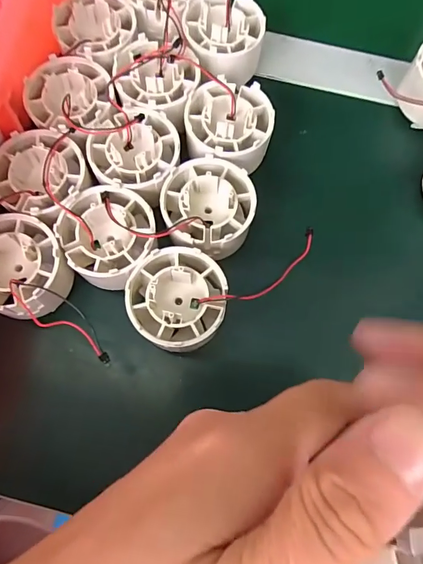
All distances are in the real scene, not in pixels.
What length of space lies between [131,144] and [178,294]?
97mm

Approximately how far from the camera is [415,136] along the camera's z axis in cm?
28.6

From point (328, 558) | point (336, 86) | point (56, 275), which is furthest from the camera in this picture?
point (336, 86)

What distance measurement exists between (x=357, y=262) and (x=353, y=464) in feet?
0.804

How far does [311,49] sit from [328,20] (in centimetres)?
50.4

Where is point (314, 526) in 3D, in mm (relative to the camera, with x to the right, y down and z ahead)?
(19, 45, 76)

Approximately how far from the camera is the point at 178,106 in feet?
0.802

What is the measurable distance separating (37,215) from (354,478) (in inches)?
7.76

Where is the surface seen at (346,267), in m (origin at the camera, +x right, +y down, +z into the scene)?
(0.101, -0.011, 0.307)

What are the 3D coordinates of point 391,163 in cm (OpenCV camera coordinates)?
(13.0, -8.5, 29.5)

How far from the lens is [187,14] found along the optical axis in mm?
260

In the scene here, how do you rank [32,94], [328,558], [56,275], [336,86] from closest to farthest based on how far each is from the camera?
[328,558], [56,275], [32,94], [336,86]

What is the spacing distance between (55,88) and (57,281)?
11.6 centimetres

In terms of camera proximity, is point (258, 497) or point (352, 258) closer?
point (258, 497)

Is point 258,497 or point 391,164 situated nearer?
point 258,497

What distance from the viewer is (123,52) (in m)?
0.248

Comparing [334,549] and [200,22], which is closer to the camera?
[334,549]

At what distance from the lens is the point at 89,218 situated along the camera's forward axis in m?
0.226

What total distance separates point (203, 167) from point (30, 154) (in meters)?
0.098

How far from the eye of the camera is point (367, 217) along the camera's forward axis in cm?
30.5

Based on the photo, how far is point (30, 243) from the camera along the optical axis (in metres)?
0.216

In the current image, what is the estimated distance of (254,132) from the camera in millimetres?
240

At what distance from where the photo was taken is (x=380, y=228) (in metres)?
0.304
